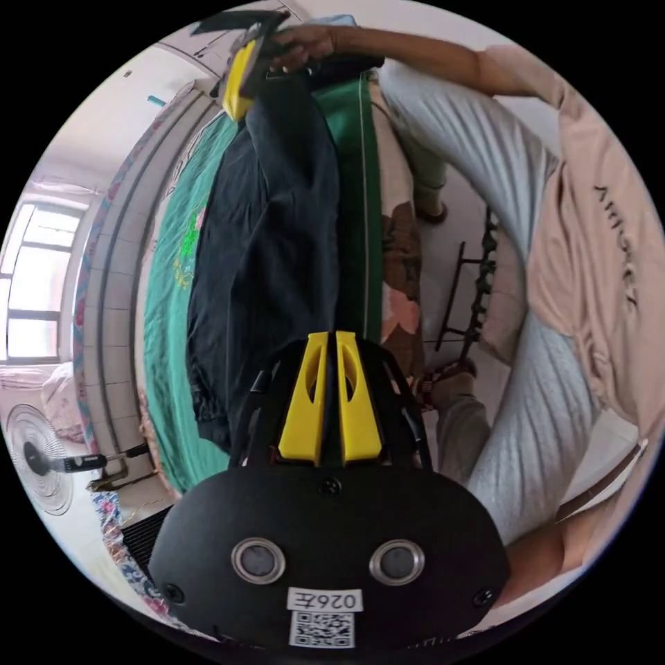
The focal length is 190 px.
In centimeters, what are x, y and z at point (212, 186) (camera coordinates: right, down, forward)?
(-40.8, -50.7, 45.4)

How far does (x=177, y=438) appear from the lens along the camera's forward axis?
545mm

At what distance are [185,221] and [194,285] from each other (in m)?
0.332

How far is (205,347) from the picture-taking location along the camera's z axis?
0.422 m

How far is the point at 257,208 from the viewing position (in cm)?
37.8

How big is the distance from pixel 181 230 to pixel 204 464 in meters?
0.829

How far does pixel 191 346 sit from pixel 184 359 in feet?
0.272

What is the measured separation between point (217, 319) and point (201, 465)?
20.27 inches

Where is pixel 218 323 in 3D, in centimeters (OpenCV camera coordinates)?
(-26.8, -3.6, 40.4)

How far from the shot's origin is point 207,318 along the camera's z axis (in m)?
0.421

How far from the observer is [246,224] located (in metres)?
0.387

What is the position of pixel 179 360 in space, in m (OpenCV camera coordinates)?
(-0.488, 0.069, 0.495)

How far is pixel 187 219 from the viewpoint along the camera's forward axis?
1.684 ft

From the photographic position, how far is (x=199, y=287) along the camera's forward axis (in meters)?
0.446

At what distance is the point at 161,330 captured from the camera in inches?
21.80

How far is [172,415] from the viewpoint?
553 millimetres
